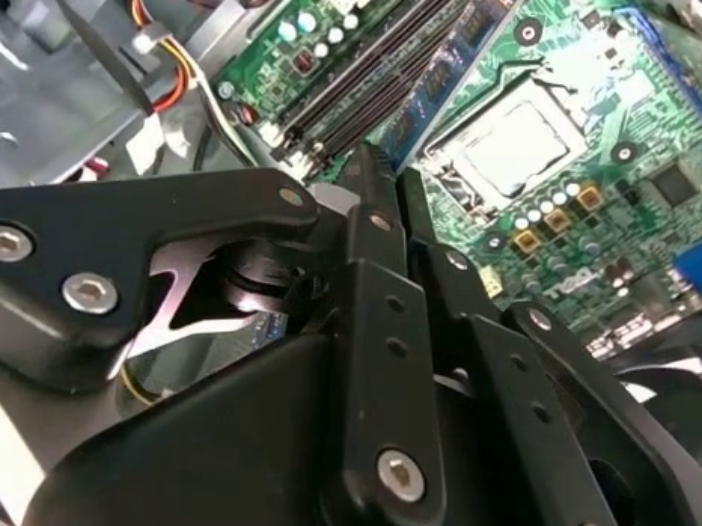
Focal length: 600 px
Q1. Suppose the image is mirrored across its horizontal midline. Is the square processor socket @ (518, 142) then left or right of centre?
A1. right

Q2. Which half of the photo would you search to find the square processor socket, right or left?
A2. right

